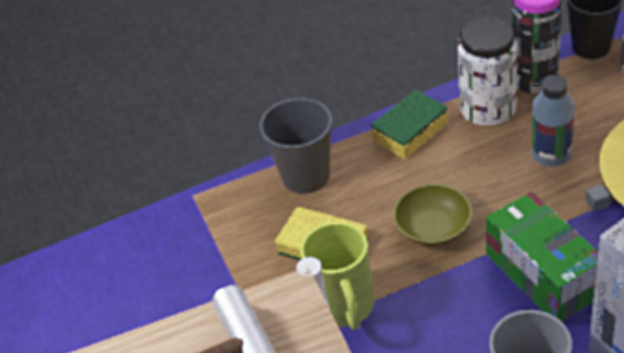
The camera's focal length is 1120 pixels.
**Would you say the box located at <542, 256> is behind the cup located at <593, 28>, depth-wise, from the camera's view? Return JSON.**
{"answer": false}

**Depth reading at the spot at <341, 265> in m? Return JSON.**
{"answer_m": 1.30}

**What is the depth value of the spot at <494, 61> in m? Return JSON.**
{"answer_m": 1.38}

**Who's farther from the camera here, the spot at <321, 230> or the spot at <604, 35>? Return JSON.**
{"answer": "spot at <604, 35>"}

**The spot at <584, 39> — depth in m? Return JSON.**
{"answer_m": 1.51}

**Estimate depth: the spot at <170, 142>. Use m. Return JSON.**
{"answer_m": 2.78}

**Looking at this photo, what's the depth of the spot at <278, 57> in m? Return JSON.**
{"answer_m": 2.95}

